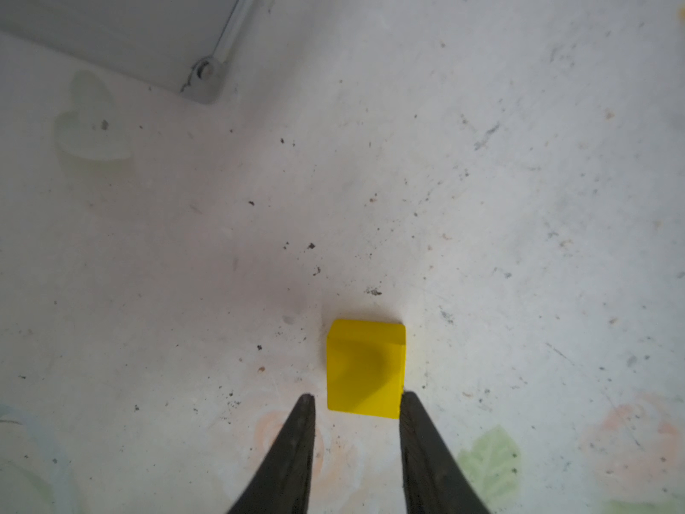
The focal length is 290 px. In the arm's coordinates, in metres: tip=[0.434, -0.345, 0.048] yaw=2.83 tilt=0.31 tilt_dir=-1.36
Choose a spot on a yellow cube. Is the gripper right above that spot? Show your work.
Yellow cube: at (364, 345)
Where the gripper would land: (362, 383)
Gap right in the image ≈ 0.000 m
Gap up in the image ≈ 0.015 m
Image right, in the arm's axes = (cos(yaw), sin(yaw)) = (cos(2.83), sin(2.83)) = (-0.952, 0.307)
Image up, in the arm's axes = (-sin(yaw), cos(yaw)) = (-0.307, -0.952)
Move = gap right × image right + gap up × image up = 0.000 × (-0.952, 0.307) + 0.015 × (-0.307, -0.952) = (-0.005, -0.014) m
New position = tip + move = (0.434, -0.345) + (-0.005, -0.014) = (0.429, -0.359) m
Length of the move = √((-0.005)² + (-0.014)²) = 0.015 m
Lined up (within 0.02 m)? 0.015 < 0.02, so yes
